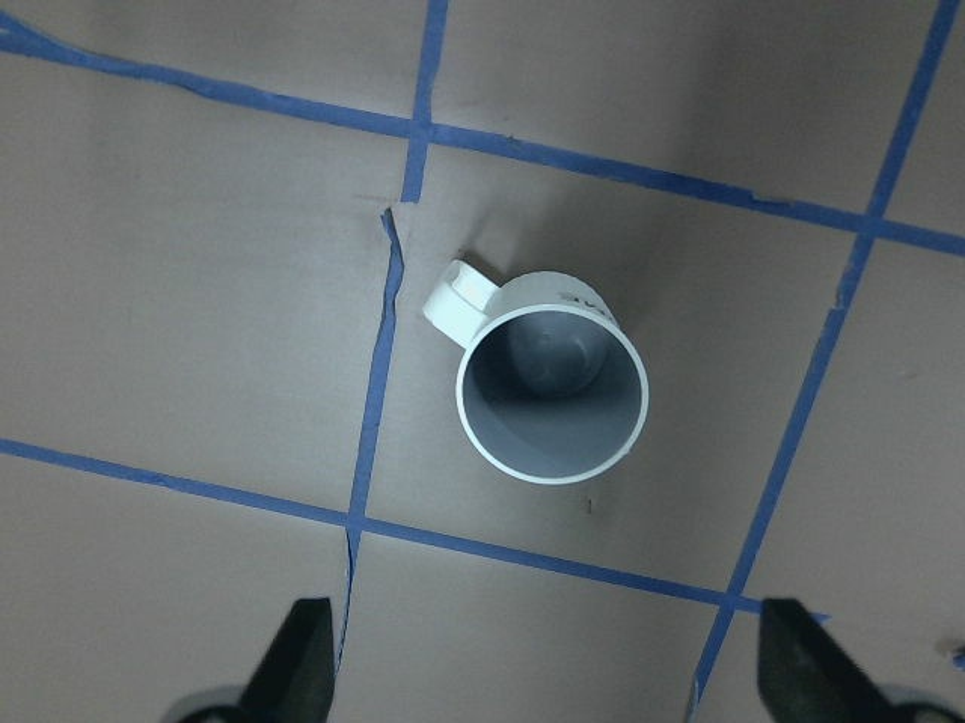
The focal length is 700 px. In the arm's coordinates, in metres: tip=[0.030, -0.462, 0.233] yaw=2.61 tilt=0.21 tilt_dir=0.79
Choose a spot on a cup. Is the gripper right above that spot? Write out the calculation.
Cup: at (551, 380)
Spot straight below the gripper: (531, 334)
Error right in the image ≈ 0.012 m
Error up in the image ≈ -0.027 m
Image right, in the arm's axes = (cos(yaw), sin(yaw)) = (cos(2.61), sin(2.61)) = (-0.862, 0.507)
Image up, in the arm's axes = (-sin(yaw), cos(yaw)) = (-0.507, -0.862)
Move = error right × image right + error up × image up = 0.012 × (-0.862, 0.507) + (-0.027) × (-0.507, -0.862) = (0.003, 0.029) m
Target = tip + move = (0.030, -0.462) + (0.003, 0.029) = (0.033, -0.433) m
Length of the move = √(0.003² + 0.029²) = 0.029 m
Lined up (within 0.02 m)? 0.029 ≥ 0.02, so no
